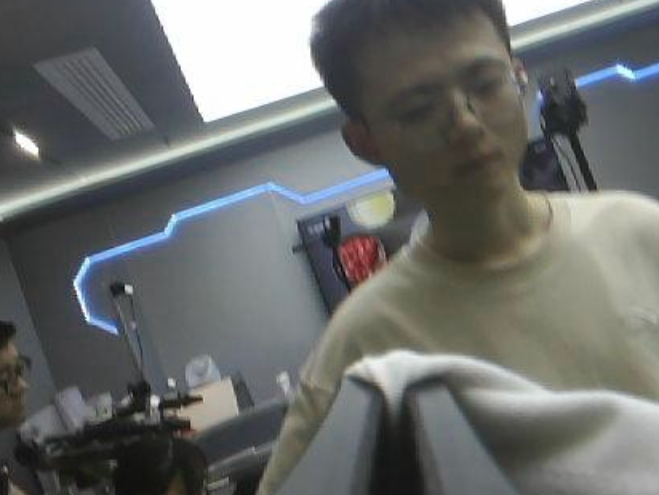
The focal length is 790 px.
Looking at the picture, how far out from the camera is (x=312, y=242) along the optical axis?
5.326 m

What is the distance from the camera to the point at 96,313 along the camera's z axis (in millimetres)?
5234

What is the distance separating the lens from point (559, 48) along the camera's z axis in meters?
4.763

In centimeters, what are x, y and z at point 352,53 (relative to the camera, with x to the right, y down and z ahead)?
(1.8, -15.2, 61.6)

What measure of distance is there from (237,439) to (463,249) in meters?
2.873

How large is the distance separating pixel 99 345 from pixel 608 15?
375.7 cm

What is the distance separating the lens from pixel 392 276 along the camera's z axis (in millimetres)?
704

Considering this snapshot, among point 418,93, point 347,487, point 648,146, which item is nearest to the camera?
point 347,487

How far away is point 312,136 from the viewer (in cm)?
542.0

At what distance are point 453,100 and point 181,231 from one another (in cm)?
479.8

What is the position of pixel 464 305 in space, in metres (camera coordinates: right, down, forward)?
(0.113, 0.048, 0.657)

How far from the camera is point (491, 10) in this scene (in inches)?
24.24

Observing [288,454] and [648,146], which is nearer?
[288,454]

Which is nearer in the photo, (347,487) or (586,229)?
(347,487)

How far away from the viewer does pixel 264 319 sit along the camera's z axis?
5.154 m

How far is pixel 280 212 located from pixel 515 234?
4626mm

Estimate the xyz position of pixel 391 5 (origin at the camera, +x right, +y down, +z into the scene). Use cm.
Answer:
(4.7, -18.5, 59.7)

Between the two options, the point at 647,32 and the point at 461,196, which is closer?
the point at 461,196

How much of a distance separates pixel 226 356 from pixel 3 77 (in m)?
2.133

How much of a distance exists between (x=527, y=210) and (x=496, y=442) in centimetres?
56.0

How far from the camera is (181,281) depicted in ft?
17.132

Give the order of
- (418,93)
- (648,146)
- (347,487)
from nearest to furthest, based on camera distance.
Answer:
(347,487), (418,93), (648,146)

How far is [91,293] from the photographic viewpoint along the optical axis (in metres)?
5.249
